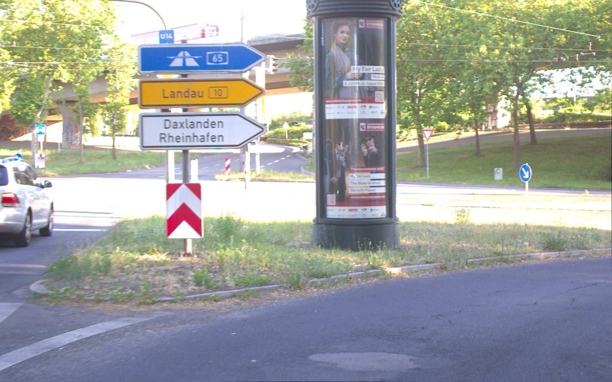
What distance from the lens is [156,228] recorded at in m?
21.0

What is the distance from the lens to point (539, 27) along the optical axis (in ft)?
206

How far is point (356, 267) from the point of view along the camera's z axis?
15.8m

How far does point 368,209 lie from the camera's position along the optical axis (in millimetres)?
18651

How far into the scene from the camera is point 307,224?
74.9ft

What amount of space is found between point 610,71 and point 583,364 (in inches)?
2120

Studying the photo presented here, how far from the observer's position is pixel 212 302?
1199 cm

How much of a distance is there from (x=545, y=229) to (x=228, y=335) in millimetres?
15373

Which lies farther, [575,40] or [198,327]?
[575,40]

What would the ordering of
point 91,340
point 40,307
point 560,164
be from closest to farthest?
1. point 91,340
2. point 40,307
3. point 560,164

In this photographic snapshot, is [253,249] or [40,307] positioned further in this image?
[253,249]

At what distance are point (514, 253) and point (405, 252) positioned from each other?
7.28 feet

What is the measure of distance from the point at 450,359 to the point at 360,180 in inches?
370

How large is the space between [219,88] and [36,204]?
519 cm

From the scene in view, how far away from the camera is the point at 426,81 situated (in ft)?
216

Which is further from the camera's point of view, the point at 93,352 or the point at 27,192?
the point at 27,192

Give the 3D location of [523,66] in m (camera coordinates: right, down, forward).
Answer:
(13.57, -7.41, 67.63)

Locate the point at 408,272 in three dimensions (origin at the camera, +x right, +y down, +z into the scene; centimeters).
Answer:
(154, 124, 1608)

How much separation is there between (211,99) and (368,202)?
472 cm

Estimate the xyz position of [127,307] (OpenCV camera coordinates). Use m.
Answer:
(-1.82, 1.24, 11.24)

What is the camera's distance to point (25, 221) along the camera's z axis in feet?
58.5

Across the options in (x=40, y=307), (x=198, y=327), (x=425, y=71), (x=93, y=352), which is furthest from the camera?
(x=425, y=71)

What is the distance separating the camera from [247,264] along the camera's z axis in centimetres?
1430
